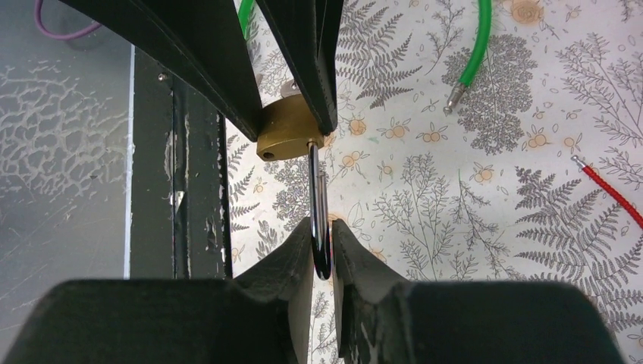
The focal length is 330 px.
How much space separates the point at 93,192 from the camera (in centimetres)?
40.9

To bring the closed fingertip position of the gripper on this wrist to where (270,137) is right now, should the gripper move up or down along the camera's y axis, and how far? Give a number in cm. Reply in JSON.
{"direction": "up", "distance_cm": 3.9}

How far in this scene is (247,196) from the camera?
364 mm

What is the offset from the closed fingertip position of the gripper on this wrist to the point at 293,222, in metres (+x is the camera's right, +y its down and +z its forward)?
(-0.032, 0.020, 0.196)

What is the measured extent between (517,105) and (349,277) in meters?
0.316

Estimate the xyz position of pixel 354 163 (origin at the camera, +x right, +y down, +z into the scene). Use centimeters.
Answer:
(3.1, -2.3, 34.5)

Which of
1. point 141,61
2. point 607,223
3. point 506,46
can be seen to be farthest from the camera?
point 141,61

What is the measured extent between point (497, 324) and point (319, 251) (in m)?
0.090

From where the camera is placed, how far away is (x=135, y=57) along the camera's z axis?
0.444 meters

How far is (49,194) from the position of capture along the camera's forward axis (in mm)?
425

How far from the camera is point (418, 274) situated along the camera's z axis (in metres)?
0.307

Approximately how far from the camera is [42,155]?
0.443 m

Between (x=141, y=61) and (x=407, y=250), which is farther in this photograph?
(x=141, y=61)

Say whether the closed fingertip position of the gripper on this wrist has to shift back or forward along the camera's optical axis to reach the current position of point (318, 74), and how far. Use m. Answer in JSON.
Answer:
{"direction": "back", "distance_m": 0.035}

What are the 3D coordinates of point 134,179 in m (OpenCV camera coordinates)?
(-0.233, -0.008, 0.399)

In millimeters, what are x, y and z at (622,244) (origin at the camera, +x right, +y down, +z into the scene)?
(254, 50, 276)

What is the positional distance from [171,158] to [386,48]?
11.12 inches

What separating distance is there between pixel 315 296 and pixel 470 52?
29.9 cm

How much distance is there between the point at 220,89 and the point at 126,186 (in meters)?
0.347

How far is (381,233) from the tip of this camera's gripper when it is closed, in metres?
0.184

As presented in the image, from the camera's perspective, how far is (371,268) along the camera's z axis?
8.9 centimetres

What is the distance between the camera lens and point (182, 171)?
0.388m

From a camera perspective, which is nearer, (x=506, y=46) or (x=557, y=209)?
(x=557, y=209)

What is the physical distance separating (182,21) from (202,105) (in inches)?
12.65

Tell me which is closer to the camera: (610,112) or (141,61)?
(610,112)

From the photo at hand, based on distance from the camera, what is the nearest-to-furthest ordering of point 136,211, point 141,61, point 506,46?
point 506,46 → point 136,211 → point 141,61

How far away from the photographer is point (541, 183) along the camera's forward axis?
0.300 m
